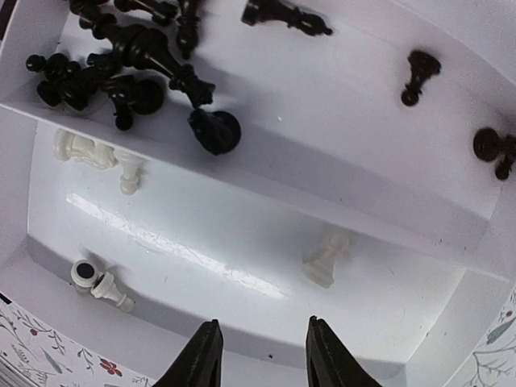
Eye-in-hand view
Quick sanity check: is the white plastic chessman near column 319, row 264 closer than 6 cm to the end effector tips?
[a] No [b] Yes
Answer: b
